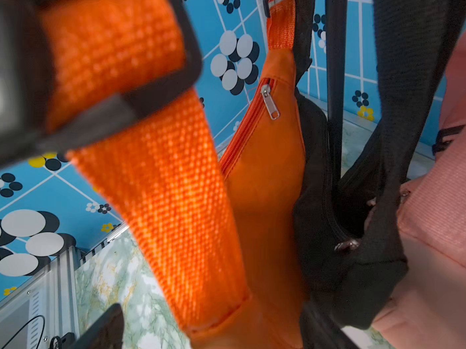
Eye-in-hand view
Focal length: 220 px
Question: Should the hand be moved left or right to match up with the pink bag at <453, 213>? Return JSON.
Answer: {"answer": "right"}

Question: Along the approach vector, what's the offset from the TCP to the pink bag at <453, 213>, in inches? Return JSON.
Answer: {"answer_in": 1.7}

